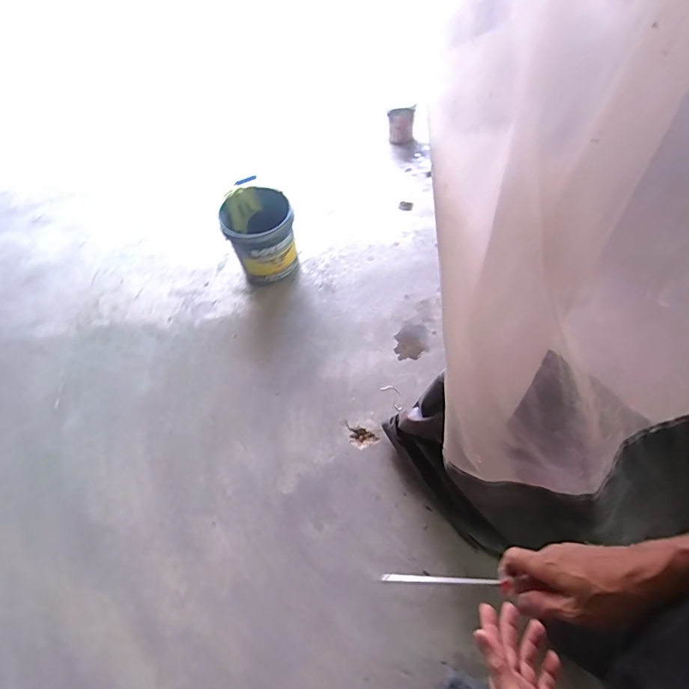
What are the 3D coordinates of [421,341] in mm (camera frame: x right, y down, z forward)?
(312, -14, 1725)

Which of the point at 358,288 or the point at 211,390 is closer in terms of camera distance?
the point at 211,390

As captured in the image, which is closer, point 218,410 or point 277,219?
point 218,410

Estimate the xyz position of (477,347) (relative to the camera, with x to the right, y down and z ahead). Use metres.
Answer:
(0.192, 0.005, 0.613)

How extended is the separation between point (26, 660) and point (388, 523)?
1.100 metres

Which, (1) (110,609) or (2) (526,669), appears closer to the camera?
(2) (526,669)

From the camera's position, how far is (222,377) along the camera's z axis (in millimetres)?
1672

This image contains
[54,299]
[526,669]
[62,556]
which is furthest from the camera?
[54,299]

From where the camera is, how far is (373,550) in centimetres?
129.9

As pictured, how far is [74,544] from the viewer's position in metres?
1.361

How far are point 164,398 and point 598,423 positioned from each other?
1.463 metres

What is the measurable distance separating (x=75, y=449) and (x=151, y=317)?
0.631m

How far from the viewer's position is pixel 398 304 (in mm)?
1845

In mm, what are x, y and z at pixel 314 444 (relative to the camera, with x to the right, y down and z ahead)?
(-105, 354, 1502)

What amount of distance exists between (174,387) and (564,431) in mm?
1430

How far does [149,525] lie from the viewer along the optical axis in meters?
1.384

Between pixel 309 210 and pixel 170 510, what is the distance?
1.621 m

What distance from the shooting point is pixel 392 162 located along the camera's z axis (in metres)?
2.073

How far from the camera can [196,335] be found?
5.941 ft

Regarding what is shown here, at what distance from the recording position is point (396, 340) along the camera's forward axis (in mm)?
1743

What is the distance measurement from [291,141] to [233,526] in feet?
5.824

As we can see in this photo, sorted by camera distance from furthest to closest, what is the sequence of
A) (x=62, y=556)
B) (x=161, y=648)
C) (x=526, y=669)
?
(x=62, y=556) → (x=161, y=648) → (x=526, y=669)

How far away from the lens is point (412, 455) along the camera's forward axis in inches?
54.72
